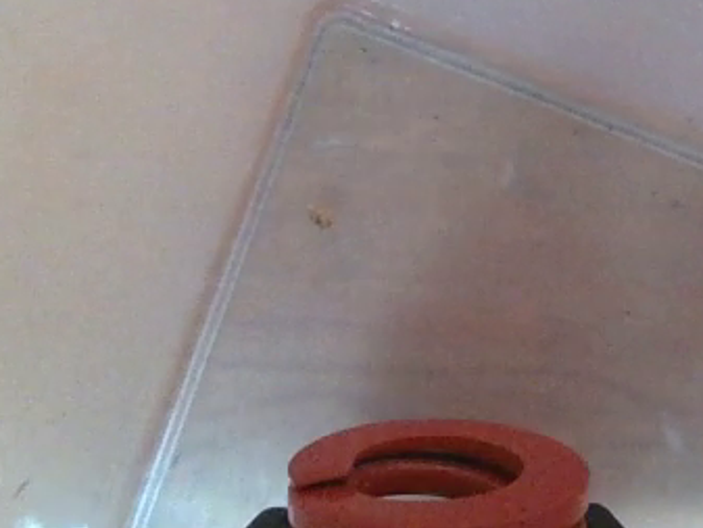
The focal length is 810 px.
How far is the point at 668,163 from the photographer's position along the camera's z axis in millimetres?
105

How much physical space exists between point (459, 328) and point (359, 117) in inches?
1.23

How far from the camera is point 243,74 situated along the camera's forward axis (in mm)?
111

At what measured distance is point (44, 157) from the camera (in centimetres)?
11.5

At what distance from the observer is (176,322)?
0.115m

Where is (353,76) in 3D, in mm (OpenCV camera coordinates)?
(0, -25, 108)

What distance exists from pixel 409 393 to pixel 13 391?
5.6cm

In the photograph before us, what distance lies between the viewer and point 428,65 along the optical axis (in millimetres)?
107

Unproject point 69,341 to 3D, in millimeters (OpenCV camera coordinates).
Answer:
(-39, 11, 117)

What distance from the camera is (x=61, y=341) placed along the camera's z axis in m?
0.117

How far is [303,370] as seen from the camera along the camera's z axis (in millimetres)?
113

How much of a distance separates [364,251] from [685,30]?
0.171 feet

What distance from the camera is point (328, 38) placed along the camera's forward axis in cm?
10.9

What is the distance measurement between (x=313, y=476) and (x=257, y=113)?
0.169 feet

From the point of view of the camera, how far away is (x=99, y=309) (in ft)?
0.382

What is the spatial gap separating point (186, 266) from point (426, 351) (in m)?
0.035

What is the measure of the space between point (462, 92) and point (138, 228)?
48 mm

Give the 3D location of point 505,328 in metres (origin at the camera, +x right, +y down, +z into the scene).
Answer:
(0.021, 0.009, 0.109)
